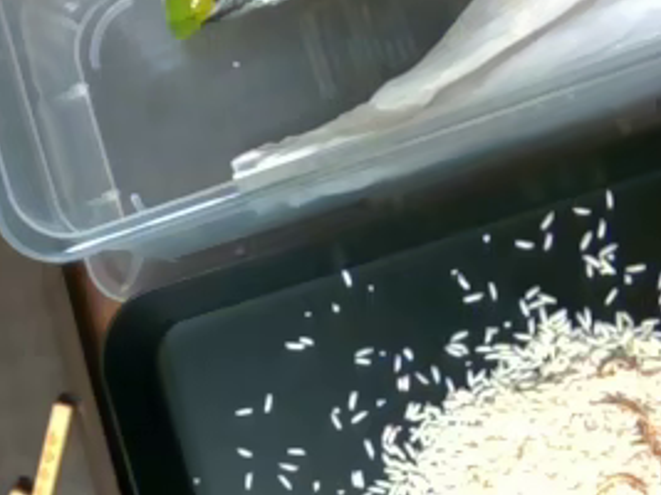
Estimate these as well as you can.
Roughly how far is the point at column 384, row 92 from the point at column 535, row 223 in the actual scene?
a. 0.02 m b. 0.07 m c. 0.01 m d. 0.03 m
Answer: b
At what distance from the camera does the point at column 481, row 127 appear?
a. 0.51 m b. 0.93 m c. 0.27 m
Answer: c
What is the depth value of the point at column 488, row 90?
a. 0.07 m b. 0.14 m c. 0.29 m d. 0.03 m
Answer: c
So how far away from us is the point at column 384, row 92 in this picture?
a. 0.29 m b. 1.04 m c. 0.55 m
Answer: a
